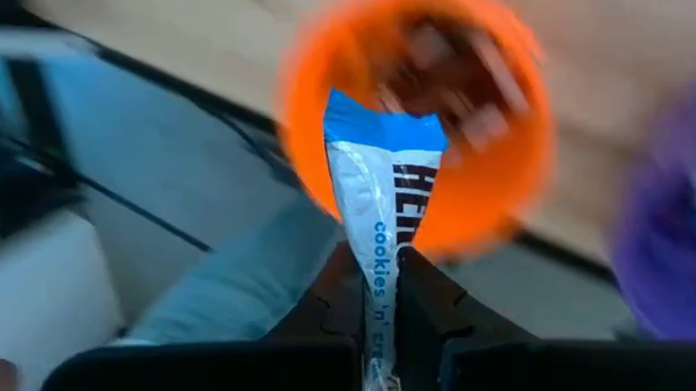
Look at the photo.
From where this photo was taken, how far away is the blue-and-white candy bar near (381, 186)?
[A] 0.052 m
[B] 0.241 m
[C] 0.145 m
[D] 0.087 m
[D] 0.087 m
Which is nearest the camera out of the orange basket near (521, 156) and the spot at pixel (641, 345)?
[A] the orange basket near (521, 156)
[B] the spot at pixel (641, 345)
[B] the spot at pixel (641, 345)
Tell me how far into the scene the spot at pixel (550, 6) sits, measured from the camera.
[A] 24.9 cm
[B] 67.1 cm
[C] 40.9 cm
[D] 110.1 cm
[A] 24.9 cm
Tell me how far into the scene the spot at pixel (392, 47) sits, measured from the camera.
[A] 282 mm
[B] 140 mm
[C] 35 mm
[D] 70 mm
[A] 282 mm
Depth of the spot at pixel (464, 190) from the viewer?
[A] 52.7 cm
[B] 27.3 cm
[B] 27.3 cm
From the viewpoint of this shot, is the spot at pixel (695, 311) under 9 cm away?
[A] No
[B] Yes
[A] No
